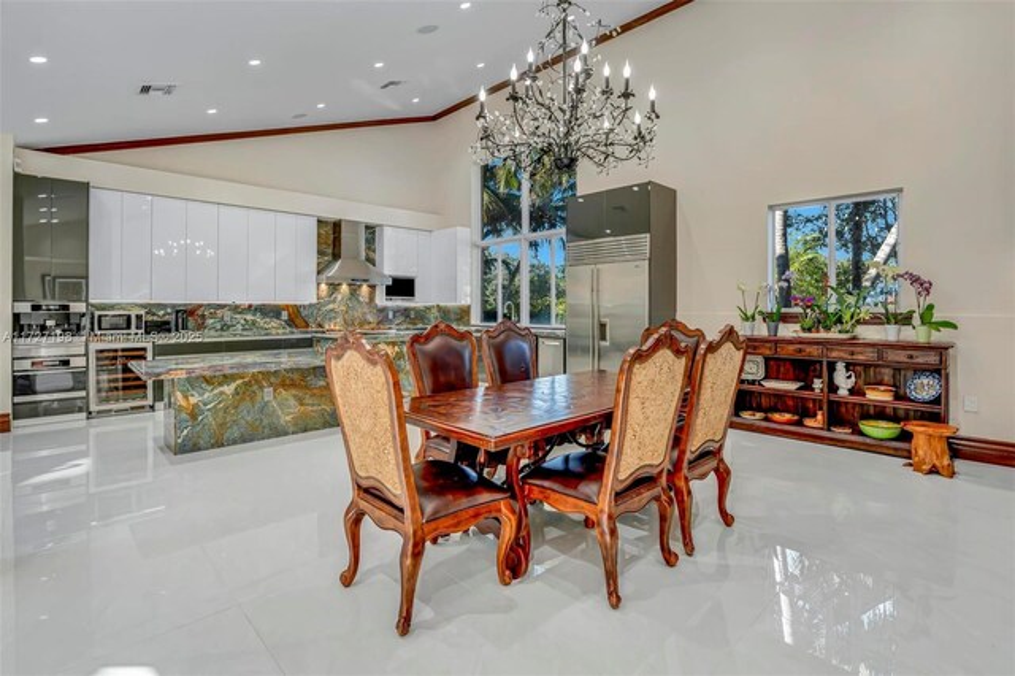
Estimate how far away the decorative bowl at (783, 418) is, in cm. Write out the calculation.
Edges: (766, 416), (799, 420)
Actual size: about 31.4 cm
Size in the image = sqrt((799 - 766)^2 + (420 - 416)^2) = 33 px
Focal length: about 530 px
Distance = focal length * actual size / size in the image = 530 * 31.4 / 33 = 504.3 cm
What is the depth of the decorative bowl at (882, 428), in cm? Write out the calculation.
Edges: (858, 427), (902, 431)
Actual size: about 35.2 cm
Size in the image = sqrt((902 - 858)^2 + (431 - 427)^2) = 44 px
Distance = focal length * actual size / size in the image = 530 * 35.2 / 44 = 424.0 cm
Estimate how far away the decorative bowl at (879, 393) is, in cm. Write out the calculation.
Edges: (864, 392), (895, 393)
Actual size: about 25.6 cm
Size in the image = sqrt((895 - 864)^2 + (393 - 392)^2) = 31 px
Distance = focal length * actual size / size in the image = 530 * 25.6 / 31 = 437.7 cm
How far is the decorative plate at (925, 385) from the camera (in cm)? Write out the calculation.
Edges: (904, 386), (942, 386)
Actual size: about 29.7 cm
Size in the image = 942 - 904 = 38 px
Distance = focal length * actual size / size in the image = 530 * 29.7 / 38 = 414.2 cm
